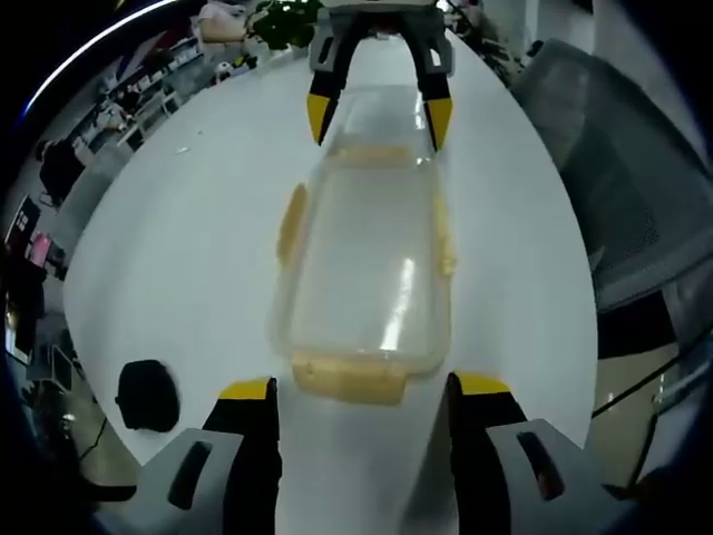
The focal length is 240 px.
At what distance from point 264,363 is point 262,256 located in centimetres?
8.2

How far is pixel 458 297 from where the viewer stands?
0.467ft

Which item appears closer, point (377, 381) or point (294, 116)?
point (377, 381)

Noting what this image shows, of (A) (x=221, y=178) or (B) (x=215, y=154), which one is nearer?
(A) (x=221, y=178)

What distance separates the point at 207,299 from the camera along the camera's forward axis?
0.537ft

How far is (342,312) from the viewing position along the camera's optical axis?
0.15 meters

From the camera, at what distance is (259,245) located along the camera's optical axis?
180mm

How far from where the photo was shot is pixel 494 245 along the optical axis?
0.15 m

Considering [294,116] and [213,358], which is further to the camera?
[294,116]

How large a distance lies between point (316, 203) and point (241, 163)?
144mm

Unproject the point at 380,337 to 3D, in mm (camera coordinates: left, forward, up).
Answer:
(-11, 138, -41)

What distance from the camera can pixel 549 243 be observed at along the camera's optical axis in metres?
0.15

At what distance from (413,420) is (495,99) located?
436 millimetres

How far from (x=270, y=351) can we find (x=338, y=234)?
9.6cm

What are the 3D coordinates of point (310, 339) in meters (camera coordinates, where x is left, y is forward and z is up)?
(0.033, 0.142, -0.044)

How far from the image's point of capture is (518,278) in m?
0.14

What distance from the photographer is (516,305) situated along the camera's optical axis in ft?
0.44
